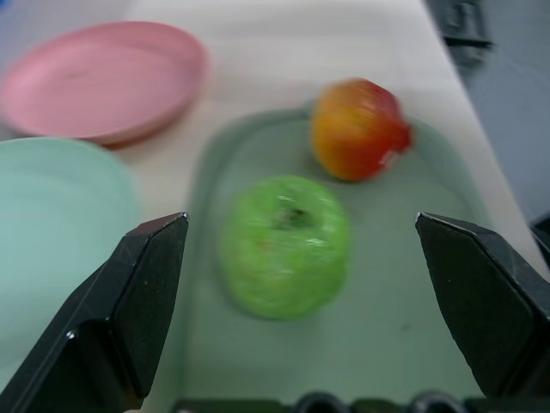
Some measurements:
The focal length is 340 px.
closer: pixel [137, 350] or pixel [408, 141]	Pixel [137, 350]
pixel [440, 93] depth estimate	13 in
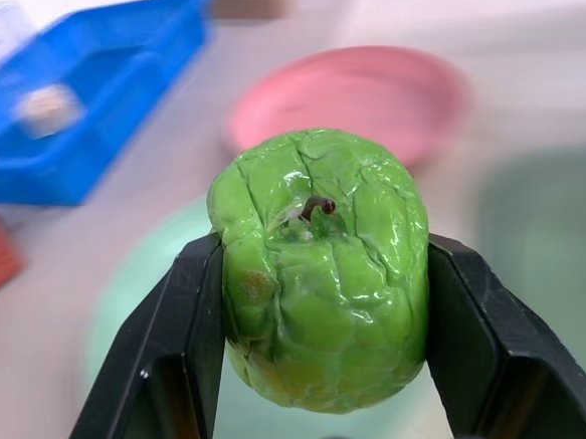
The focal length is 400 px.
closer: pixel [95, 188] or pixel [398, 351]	Pixel [398, 351]
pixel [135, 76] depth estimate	15 in
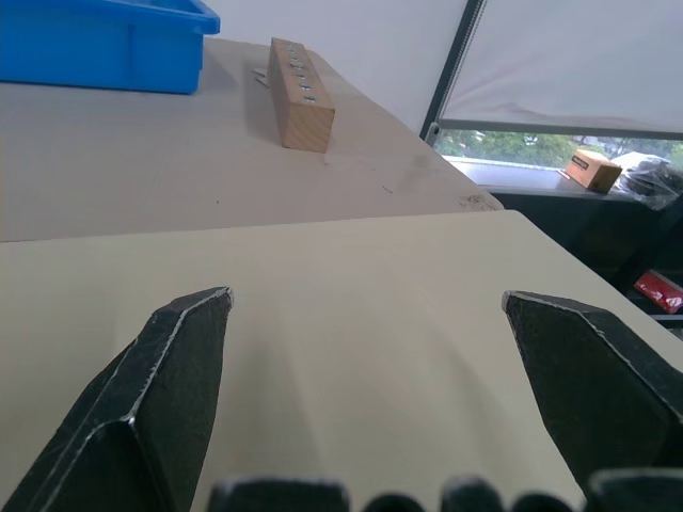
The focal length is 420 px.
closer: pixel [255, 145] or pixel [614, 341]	Pixel [614, 341]
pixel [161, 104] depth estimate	12 in
